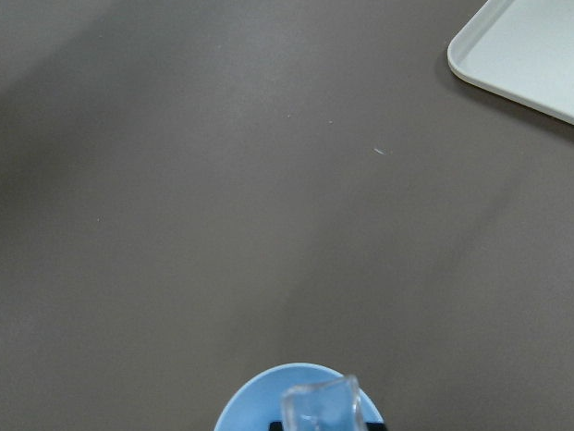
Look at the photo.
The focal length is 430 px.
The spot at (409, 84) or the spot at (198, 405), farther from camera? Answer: spot at (409, 84)
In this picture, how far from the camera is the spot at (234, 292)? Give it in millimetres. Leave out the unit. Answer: 303
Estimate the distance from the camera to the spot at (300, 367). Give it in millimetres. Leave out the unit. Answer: 192
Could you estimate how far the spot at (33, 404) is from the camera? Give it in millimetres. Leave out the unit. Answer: 287
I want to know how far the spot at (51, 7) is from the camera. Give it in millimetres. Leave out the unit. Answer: 532
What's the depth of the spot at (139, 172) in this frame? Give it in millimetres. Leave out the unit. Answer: 373
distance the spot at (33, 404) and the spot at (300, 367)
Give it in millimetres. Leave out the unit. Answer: 208
